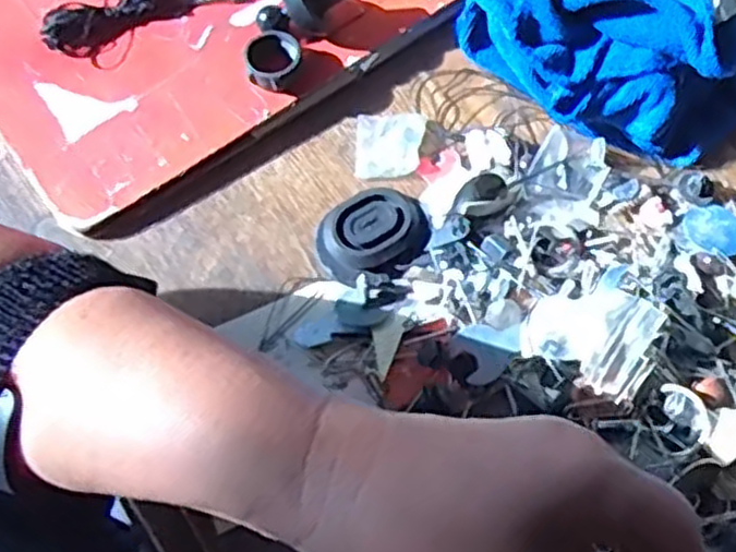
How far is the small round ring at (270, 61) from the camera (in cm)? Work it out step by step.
Opposite edges: (274, 30), (274, 92)
True size ≈ 3.0 cm
Size in the image = 92 - 30 = 62 px
Focal length ≈ 820 px
Depth = focal length × true size / size in the image = 820 × 3.0 / 62 = 39.7 cm
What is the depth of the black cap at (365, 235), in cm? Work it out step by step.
Opposite edges: (317, 256), (424, 212)
True size ≈ 5.3 cm
Size in the image = √((424 - 317)² + (256 - 212)²) = 116 px
Depth = focal length × true size / size in the image = 820 × 5.3 / 116 = 37.5 cm
